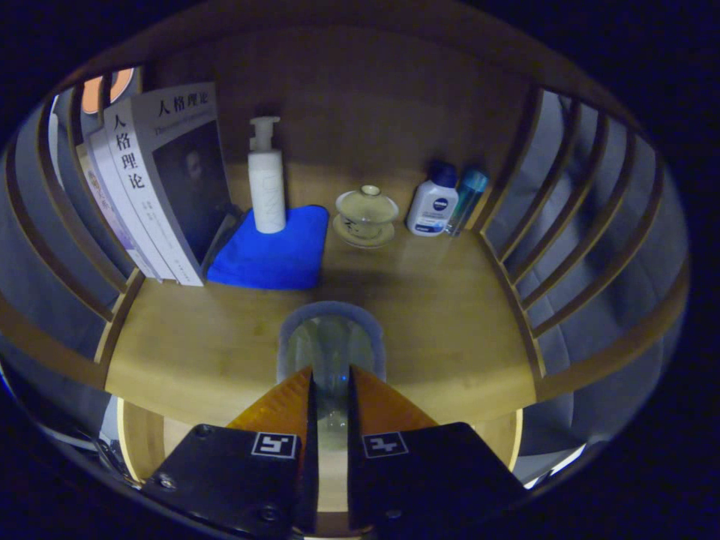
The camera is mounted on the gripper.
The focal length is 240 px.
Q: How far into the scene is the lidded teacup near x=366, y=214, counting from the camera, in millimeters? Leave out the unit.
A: 292
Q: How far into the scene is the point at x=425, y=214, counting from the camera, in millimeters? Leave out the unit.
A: 337
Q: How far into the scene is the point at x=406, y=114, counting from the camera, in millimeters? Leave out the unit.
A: 239
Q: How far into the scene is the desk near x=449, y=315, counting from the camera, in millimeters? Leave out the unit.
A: 275
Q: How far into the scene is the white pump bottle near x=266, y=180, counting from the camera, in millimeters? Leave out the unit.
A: 261
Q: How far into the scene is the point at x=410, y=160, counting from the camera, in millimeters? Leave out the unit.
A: 301
